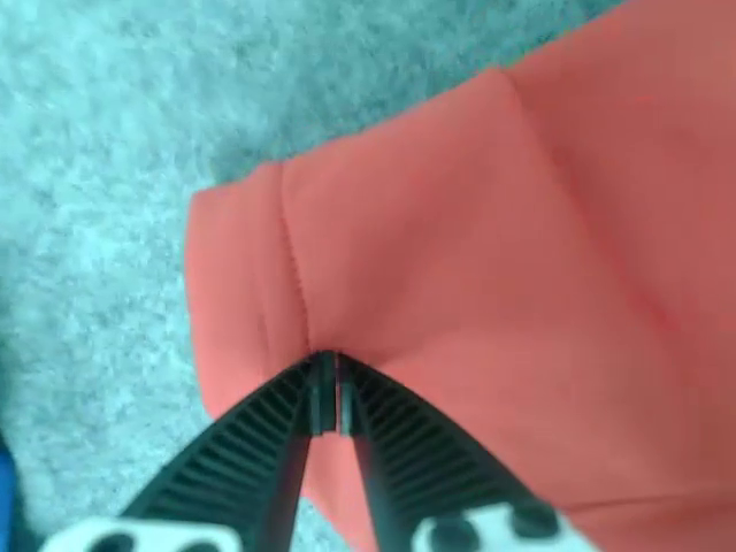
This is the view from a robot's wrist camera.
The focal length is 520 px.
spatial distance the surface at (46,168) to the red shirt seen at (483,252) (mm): 124
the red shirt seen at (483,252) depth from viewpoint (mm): 133
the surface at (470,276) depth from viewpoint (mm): 134
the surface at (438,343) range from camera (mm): 138
